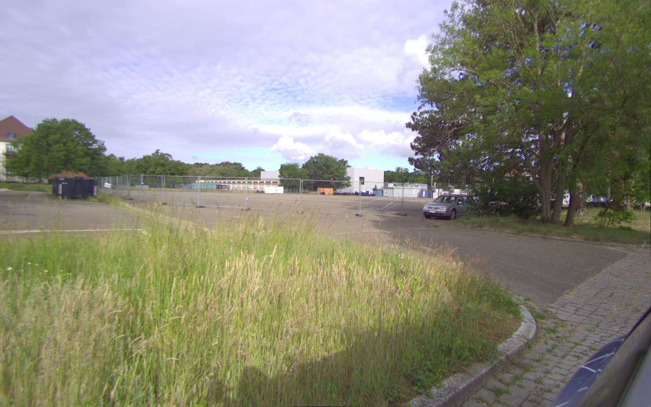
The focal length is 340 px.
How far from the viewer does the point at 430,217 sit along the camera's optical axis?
19600mm

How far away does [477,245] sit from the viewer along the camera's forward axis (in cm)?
965

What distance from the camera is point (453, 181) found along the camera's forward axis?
928 inches

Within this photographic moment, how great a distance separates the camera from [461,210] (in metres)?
19.6

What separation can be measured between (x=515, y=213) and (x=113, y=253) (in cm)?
1707

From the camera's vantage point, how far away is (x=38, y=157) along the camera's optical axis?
198 feet

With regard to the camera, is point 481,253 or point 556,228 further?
point 556,228

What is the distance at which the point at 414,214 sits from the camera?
21.7m

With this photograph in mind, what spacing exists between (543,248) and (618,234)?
5104 mm

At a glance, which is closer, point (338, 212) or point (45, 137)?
point (338, 212)

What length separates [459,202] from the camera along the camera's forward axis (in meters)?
19.5

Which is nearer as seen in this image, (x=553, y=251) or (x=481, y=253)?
(x=481, y=253)

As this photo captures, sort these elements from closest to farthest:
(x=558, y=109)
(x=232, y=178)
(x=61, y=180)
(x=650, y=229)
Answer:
(x=558, y=109) → (x=650, y=229) → (x=232, y=178) → (x=61, y=180)

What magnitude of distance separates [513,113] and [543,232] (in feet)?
15.2

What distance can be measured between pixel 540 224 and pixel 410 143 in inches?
532

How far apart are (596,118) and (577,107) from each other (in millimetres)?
1011

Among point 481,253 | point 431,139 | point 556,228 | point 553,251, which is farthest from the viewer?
point 431,139

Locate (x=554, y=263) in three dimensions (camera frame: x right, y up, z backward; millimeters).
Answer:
(5288, -1380, -7637)

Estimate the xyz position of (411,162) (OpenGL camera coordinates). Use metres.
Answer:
(6.45, 2.57, -24.01)

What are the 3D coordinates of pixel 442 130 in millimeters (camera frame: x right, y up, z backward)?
(8388, 4564, -23148)

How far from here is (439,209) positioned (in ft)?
62.2

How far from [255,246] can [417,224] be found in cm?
1198

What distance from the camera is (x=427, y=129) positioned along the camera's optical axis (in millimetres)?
22993
